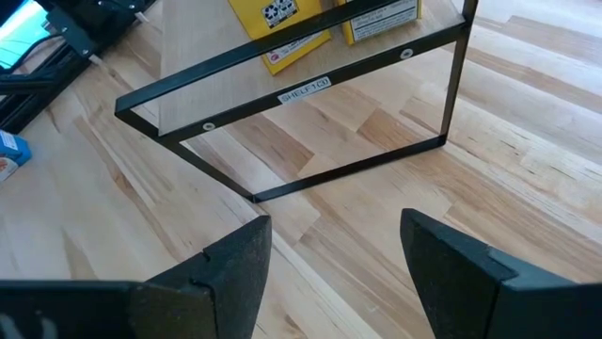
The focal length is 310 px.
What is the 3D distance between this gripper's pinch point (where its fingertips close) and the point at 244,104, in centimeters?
11.0

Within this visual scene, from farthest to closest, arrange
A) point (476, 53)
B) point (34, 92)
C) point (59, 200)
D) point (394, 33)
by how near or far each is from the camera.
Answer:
1. point (34, 92)
2. point (59, 200)
3. point (476, 53)
4. point (394, 33)

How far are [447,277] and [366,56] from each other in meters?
0.134

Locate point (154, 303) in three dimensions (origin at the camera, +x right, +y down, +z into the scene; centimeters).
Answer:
(-2.0, 1.8, 4.0)

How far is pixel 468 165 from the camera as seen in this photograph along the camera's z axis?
0.279 metres

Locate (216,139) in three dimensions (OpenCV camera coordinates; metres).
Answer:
(-0.112, -0.038, 0.379)

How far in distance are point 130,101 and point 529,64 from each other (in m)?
0.348

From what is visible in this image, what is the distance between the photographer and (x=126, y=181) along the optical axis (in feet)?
1.304

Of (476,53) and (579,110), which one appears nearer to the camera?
(579,110)

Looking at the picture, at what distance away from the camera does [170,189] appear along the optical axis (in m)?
0.371

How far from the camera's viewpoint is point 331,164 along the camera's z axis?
32.0cm

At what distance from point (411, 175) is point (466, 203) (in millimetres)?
53

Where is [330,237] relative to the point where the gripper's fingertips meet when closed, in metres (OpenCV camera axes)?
(0.012, 0.046, 0.183)

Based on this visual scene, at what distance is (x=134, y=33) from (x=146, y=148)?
25.1 cm

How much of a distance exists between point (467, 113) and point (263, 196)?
0.222 m

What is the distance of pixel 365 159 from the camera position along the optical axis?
1.015ft

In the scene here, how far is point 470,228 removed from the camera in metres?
0.259

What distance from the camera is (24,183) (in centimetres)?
45.8

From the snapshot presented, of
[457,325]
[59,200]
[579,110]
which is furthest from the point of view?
[59,200]

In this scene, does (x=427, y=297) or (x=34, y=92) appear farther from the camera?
(x=34, y=92)

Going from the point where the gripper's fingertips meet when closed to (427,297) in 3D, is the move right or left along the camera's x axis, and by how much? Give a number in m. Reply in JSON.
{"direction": "right", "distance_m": 0.023}

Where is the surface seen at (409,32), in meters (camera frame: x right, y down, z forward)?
(0.057, -0.077, 0.170)

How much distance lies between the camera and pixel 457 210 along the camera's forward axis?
10.55 inches

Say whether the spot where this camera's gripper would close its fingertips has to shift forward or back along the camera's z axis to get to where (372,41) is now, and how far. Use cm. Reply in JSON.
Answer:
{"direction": "forward", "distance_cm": 6.6}

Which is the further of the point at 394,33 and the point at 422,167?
the point at 422,167

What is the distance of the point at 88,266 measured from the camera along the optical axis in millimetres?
364

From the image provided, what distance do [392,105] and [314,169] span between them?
10.7 cm
